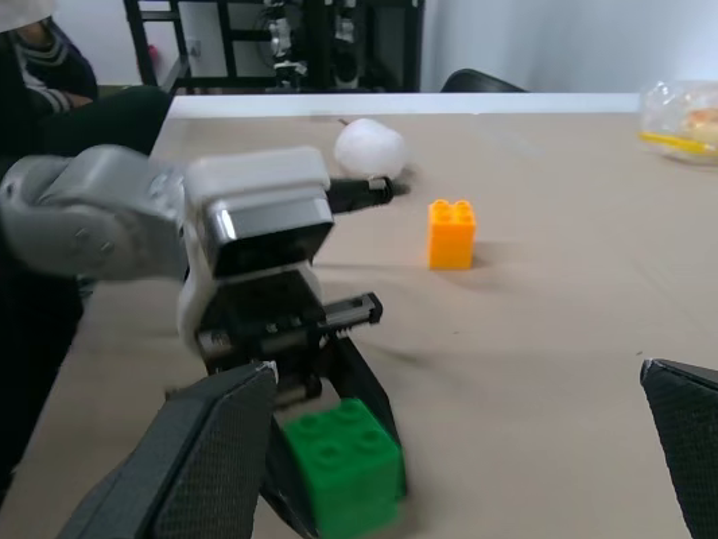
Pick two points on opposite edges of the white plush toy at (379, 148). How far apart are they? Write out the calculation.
Real span ≈ 7.0 cm
Edges: (336, 147), (407, 149)
Span in the image = √((407 - 336)² + (149 - 147)²) = 71 px
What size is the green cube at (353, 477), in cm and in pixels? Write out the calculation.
Real span ≈ 5.0 cm
Edges: (332, 410), (371, 531)
Span in the image = √((371 - 332)² + (531 - 410)²) = 127 px
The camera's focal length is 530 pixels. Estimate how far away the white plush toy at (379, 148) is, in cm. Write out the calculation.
Distance = focal length · real span / span in the image = 530 · 7.0 / 71 = 52.3 cm
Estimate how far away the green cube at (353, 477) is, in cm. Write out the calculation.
Distance = focal length · real span / span in the image = 530 · 5.0 / 127 = 20.9 cm
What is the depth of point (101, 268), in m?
0.255
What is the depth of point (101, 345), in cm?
29.5
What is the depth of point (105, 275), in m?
0.259
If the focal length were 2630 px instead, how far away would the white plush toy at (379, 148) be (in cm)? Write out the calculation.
Distance = focal length · real span / span in the image = 2630 · 7.0 / 71 = 259.3 cm
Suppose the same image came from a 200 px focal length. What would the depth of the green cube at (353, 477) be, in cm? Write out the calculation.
Distance = focal length · real span / span in the image = 200 · 5.0 / 127 = 7.9 cm
